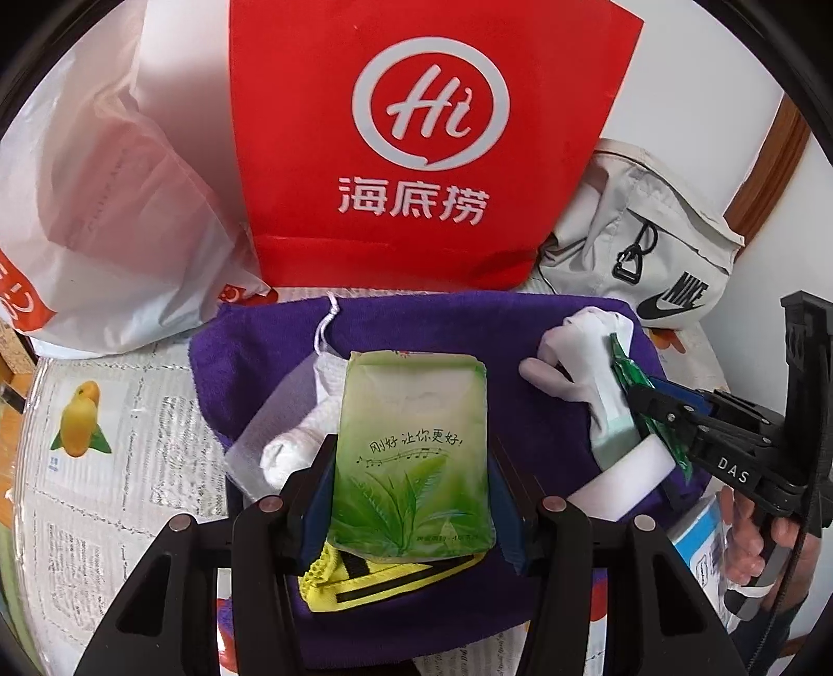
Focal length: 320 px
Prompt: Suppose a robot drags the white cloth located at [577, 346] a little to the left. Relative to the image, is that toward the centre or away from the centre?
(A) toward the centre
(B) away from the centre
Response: (A) toward the centre

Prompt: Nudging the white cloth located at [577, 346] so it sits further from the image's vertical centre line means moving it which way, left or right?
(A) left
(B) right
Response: (B) right

